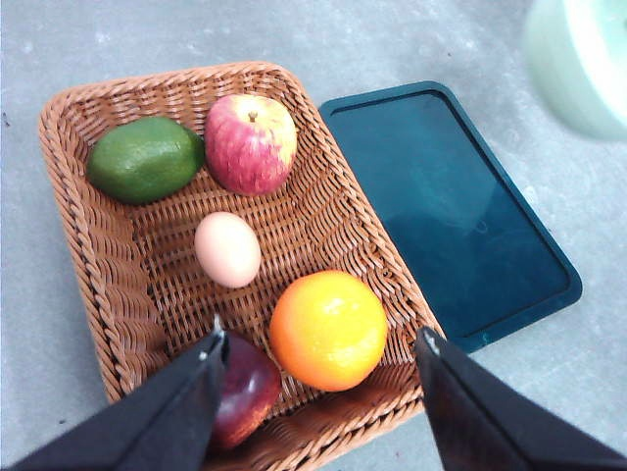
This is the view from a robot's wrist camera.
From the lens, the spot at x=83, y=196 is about 30 cm away.
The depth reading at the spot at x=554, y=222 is 45 cm.
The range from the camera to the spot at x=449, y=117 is 48 cm.
